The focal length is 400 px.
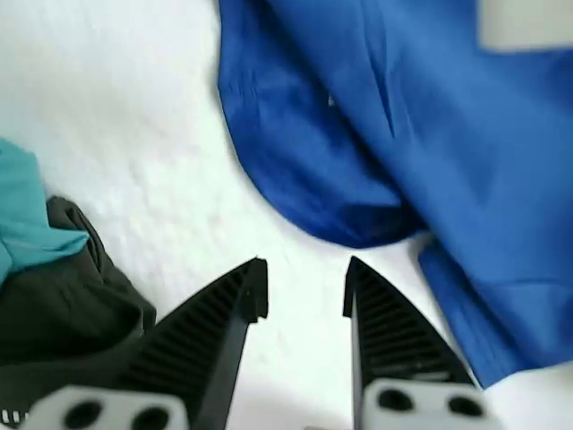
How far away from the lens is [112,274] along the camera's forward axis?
0.769 feet

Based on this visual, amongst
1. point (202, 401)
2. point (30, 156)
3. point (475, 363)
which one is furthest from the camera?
point (475, 363)

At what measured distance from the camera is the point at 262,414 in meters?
0.281

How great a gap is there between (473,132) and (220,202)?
14.1 centimetres

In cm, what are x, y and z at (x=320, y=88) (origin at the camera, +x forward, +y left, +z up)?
(20.9, -1.8, 6.6)

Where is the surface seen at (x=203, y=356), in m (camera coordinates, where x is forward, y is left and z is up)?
(0.090, 0.018, -0.031)

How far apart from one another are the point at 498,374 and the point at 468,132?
16.0cm

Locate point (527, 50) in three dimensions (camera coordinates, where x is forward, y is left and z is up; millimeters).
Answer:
(200, -120, 82)

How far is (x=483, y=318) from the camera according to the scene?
251mm

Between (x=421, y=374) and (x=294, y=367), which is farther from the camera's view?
(x=294, y=367)

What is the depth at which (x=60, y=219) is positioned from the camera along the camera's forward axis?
0.216m

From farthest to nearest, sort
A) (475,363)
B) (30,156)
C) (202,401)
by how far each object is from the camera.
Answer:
(475,363) → (30,156) → (202,401)

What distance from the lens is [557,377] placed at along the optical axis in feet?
0.869

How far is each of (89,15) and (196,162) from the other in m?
0.087

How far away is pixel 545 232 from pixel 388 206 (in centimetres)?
9.0

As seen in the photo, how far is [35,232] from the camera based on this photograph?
20.1cm

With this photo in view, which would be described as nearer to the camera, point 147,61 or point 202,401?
point 202,401

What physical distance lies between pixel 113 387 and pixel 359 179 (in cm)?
16.7

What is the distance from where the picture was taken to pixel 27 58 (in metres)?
0.206

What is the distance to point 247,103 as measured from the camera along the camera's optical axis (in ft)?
0.691

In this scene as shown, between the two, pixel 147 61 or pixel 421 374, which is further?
pixel 147 61

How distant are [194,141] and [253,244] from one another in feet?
0.221

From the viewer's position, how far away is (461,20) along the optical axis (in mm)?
197
